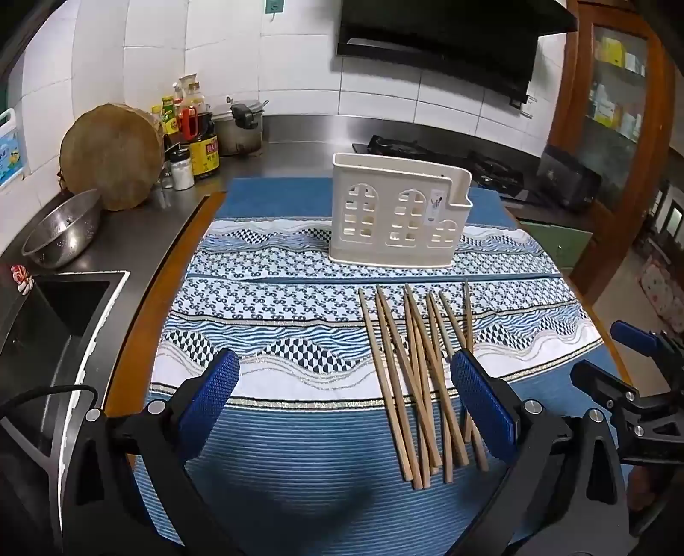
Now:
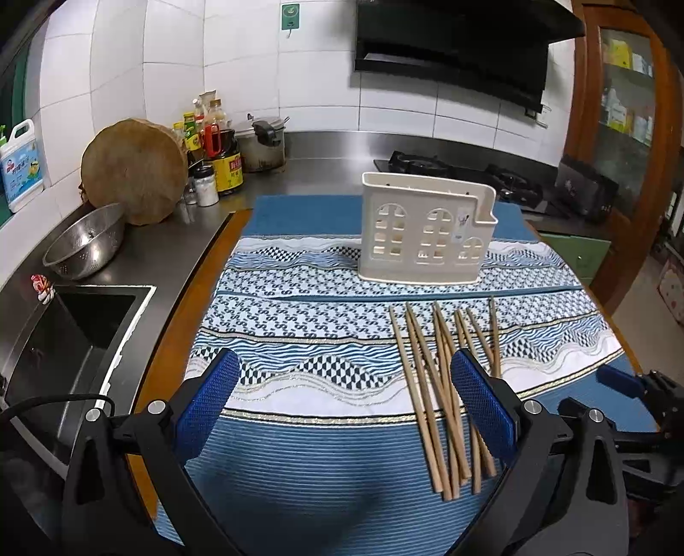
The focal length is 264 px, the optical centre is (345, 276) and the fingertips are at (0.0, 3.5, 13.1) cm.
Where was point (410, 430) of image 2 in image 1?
[378, 416]
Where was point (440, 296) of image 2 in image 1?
[412, 279]
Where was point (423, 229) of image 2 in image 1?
[395, 210]
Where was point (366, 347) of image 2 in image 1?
[334, 329]
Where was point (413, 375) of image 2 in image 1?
[382, 359]
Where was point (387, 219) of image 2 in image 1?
[357, 200]
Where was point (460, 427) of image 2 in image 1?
[430, 414]
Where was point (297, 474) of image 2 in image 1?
[265, 459]
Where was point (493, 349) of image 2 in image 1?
[466, 334]
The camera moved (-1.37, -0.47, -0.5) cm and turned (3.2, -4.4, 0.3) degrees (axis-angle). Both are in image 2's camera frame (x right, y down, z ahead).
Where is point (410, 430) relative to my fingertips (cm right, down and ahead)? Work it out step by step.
Same point in image 1: (378, 416)
Lens distortion: too large to triangulate
Depth by eye ≈ 21.8 cm
Right of the camera ≈ 6.3 cm
Down from the camera ≈ 14.9 cm
From the fingertips = (right, down, depth) − fingertips = (6.3, 14.9, 21.8) − (0.0, 3.5, 13.1) = (6.3, 11.4, 8.7) cm
Between the fingers? no
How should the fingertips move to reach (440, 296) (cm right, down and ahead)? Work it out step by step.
Same point in image 1: (412, 279)
Lens distortion: small
Without the rotation = (412, 279) rotated by (-3.2, 4.4, -0.3) degrees = (434, 294)
Disparity in x = 434 − 440 = -6 px, too small to triangulate
Depth by eye ≈ 36.0 cm
Right of the camera ≈ 13.6 cm
Down from the camera ≈ 2.9 cm
From the fingertips = (right, down, depth) − fingertips = (13.6, 2.9, 36.0) − (0.0, 3.5, 13.1) = (13.6, -0.6, 22.9) cm
Between the fingers? no
